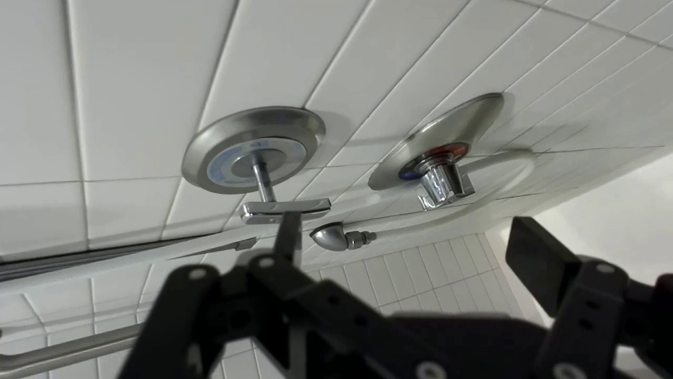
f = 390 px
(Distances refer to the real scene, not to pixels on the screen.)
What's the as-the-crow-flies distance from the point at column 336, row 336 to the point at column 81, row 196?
0.321 m
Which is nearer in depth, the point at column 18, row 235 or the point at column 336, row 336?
The point at column 336, row 336
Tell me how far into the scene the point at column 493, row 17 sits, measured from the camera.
0.287 m
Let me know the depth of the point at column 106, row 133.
0.261 m
